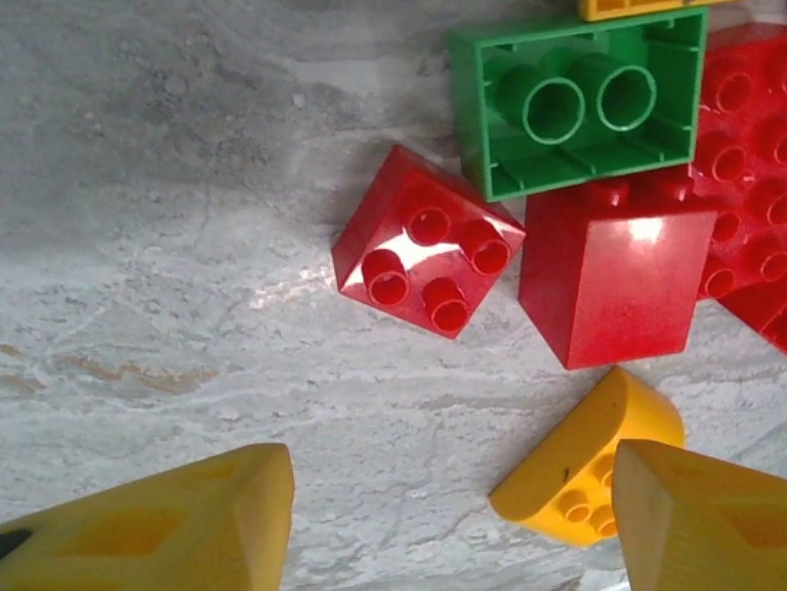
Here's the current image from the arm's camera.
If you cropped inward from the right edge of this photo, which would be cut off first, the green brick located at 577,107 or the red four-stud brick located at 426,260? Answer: the green brick
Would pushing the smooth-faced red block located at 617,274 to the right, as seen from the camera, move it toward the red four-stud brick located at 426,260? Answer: no
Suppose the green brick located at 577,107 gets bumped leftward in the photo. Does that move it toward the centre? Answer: yes
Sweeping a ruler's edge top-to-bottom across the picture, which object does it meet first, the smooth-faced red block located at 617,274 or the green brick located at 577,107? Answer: the green brick
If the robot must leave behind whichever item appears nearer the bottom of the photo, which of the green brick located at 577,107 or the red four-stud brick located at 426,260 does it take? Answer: the green brick
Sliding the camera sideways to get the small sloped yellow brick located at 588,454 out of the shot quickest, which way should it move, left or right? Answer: left
